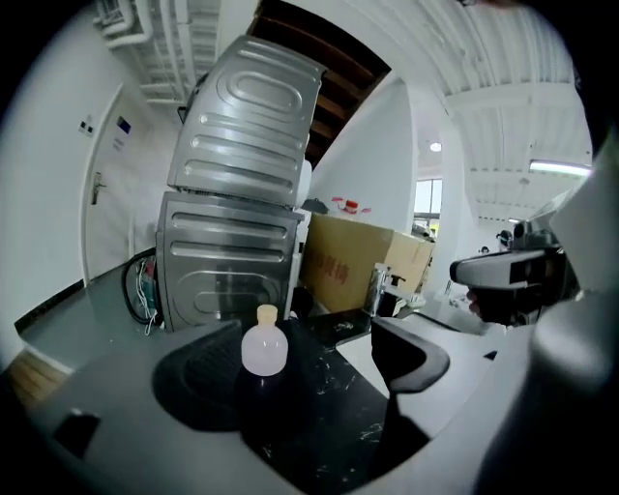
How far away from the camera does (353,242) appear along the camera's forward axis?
0.587 meters

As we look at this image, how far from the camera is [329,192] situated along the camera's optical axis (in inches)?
67.31

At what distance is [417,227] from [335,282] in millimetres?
1070

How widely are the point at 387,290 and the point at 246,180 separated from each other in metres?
0.589

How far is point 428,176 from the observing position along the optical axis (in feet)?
14.475

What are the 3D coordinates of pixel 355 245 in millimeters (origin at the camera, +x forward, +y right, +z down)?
(578, 187, -15)

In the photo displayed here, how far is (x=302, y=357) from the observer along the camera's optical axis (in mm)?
237

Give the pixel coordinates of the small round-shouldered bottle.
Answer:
(263, 350)

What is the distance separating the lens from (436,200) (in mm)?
4313

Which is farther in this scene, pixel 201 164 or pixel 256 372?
pixel 201 164

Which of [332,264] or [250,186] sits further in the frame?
[332,264]

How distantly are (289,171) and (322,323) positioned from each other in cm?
53.4

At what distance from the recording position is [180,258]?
39.8 cm

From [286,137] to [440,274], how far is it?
1.840 m

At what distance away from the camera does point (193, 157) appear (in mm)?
354

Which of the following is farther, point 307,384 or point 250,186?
point 250,186

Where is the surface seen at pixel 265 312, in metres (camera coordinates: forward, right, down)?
(0.198, -0.064, 0.094)

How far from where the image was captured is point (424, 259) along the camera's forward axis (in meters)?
0.674
